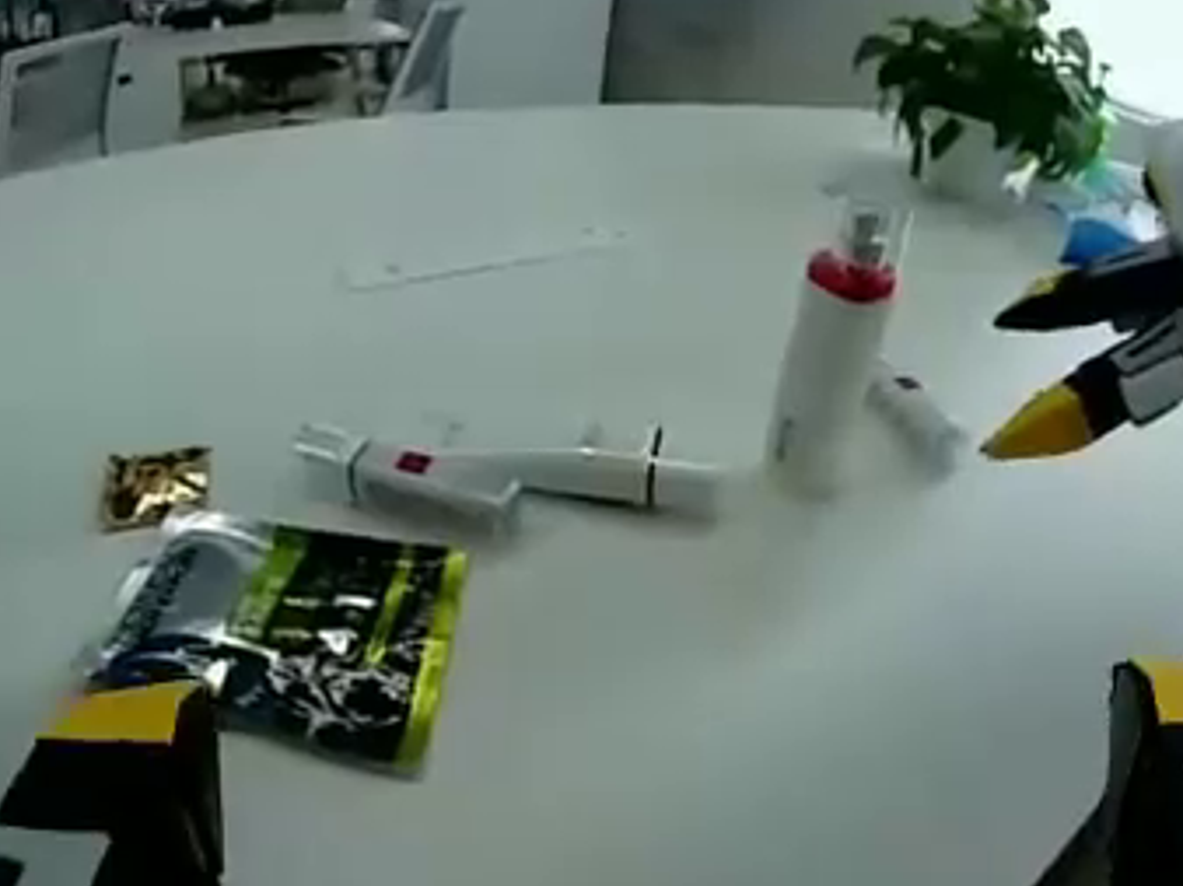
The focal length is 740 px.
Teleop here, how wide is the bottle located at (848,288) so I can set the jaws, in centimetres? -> About 4.5 cm, judging by the image.
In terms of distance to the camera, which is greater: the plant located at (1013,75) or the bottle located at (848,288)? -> That would be the plant.
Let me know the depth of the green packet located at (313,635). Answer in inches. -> 10.5 in, roughly.
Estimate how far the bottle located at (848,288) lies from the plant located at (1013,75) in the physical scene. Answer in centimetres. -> Best guess: 79.0 cm.
